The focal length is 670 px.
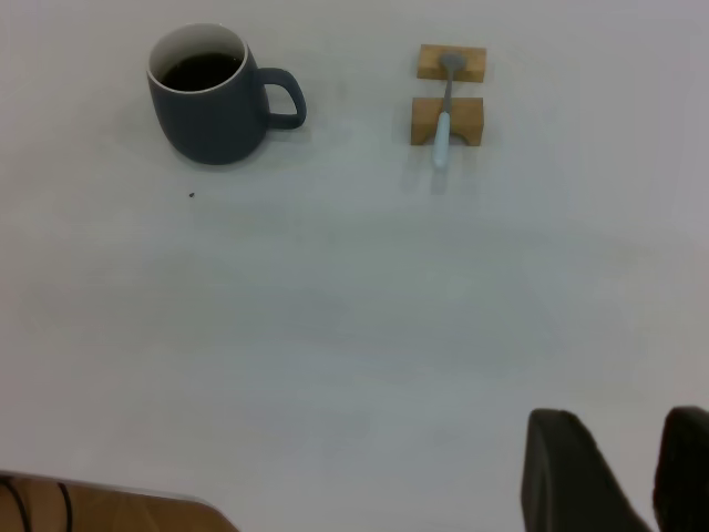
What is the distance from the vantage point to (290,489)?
1.468 ft

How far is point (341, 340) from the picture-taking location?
0.499 metres

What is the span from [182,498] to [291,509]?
0.073m

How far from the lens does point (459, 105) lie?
570 millimetres

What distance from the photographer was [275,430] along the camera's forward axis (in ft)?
1.532

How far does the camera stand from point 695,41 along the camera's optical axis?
63.6cm

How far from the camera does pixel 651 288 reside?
0.511 m

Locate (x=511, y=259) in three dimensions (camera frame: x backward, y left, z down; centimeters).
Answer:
(-52.7, -12.7, -1.0)

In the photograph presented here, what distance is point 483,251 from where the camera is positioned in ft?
1.746

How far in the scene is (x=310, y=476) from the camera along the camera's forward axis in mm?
451

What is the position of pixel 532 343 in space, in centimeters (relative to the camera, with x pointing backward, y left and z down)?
(-49.3, -13.4, 5.2)

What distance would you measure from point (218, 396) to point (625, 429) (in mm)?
281

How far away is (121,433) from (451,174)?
328 millimetres

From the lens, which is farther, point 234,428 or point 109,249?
point 109,249

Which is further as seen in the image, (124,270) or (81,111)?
(81,111)

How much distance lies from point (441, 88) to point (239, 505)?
1.303 ft

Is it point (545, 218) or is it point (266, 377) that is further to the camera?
point (545, 218)
